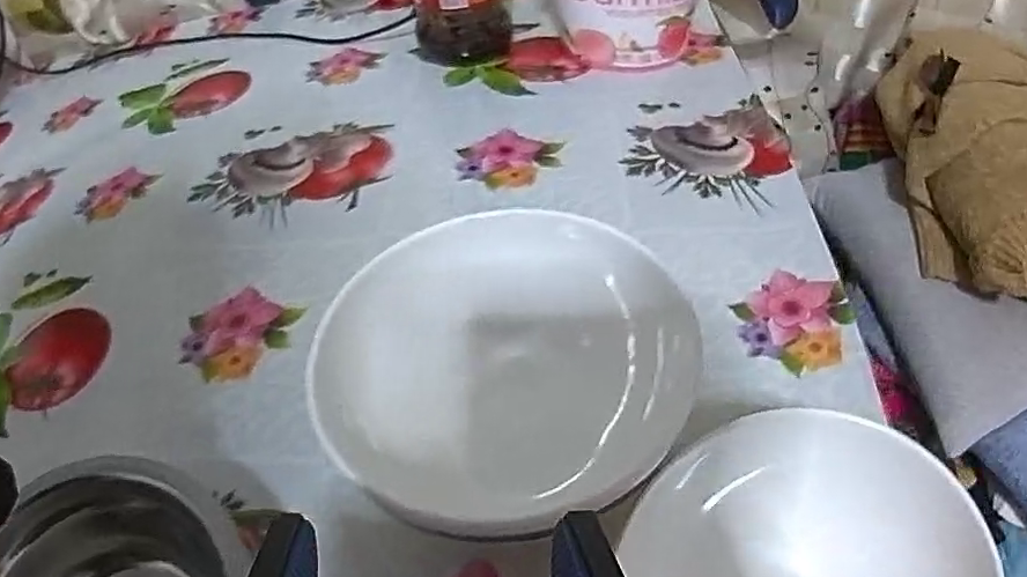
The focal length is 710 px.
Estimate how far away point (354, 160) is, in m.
0.394
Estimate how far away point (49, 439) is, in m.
0.295
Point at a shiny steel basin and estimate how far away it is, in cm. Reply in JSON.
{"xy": [104, 554], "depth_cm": 23.8}
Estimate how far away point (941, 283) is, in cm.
44.1
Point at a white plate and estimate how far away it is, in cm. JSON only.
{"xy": [502, 371], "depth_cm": 22.9}
